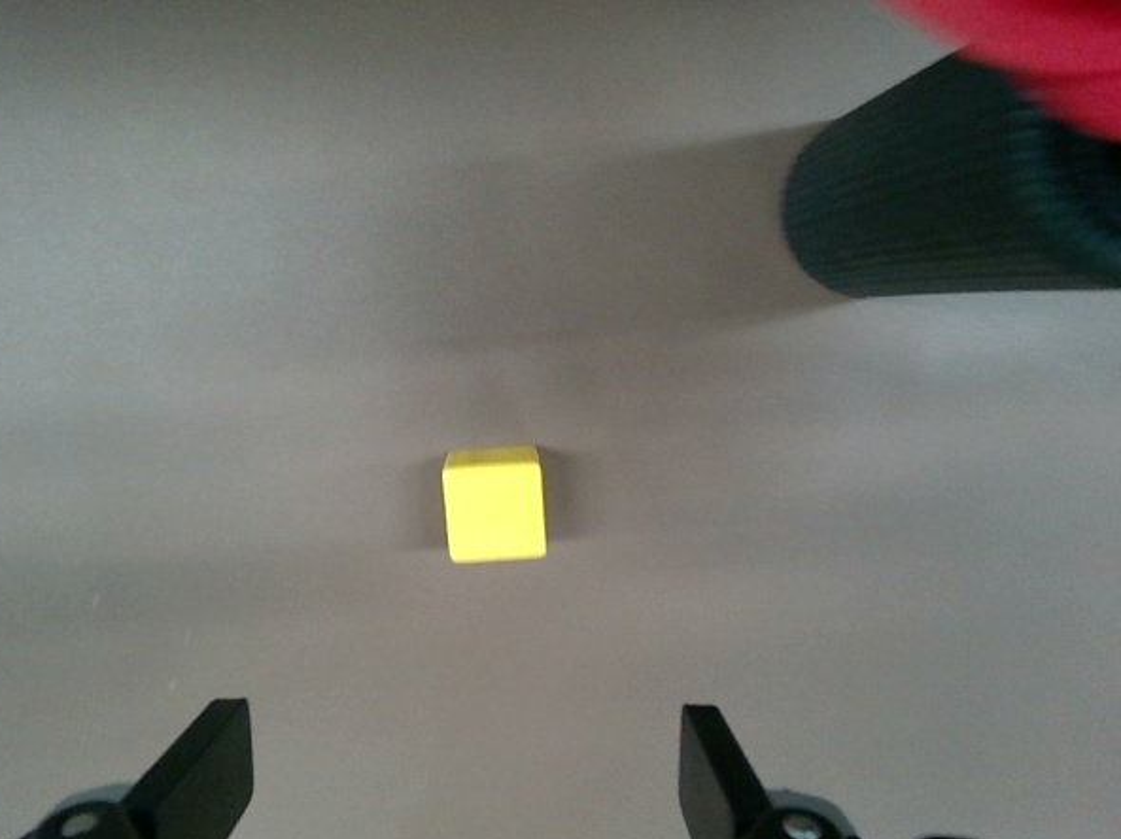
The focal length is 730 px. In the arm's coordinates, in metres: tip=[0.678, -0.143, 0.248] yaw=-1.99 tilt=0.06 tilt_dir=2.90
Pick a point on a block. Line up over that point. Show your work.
Block: at (494, 503)
Where the gripper would land: (491, 503)
Offset right in the picture ≈ 0.001 m
Offset up in the picture ≈ -0.001 m
Picture right, in the arm's axes = (cos(yaw), sin(yaw)) = (cos(-1.99), sin(-1.99)) = (-0.407, -0.913)
Picture up, in the arm's axes = (-sin(yaw), cos(yaw)) = (0.913, -0.407)
Move = offset right × picture right + offset up × picture up = 0.001 × (-0.407, -0.913) + (-0.001) × (0.913, -0.407) = (-0.001, -0.001) m
Target = tip + move = (0.678, -0.143) + (-0.001, -0.001) = (0.677, -0.144) m
Length of the move = √((-0.001)² + (-0.001)²) = 0.001 m
Already lined up (within 0.02 m)? 0.001 < 0.02, so yes
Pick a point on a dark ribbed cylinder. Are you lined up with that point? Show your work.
Dark ribbed cylinder: at (942, 189)
Where the gripper would land: (491, 503)
Offset right in the picture ≈ 0.160 m
Offset up in the picture ≈ 0.134 m
Picture right, in the arm's axes = (cos(yaw), sin(yaw)) = (cos(-1.99), sin(-1.99)) = (-0.407, -0.913)
Picture up, in the arm's axes = (-sin(yaw), cos(yaw)) = (0.913, -0.407)
Move = offset right × picture right + offset up × picture up = 0.160 × (-0.407, -0.913) + 0.134 × (0.913, -0.407) = (0.057, -0.201) m
Target = tip + move = (0.678, -0.143) + (0.057, -0.201) = (0.735, -0.344) m
Length of the move = √(0.057² + (-0.201)²) = 0.209 m
Lined up (within 0.02 m)? 0.209 ≥ 0.02, so no
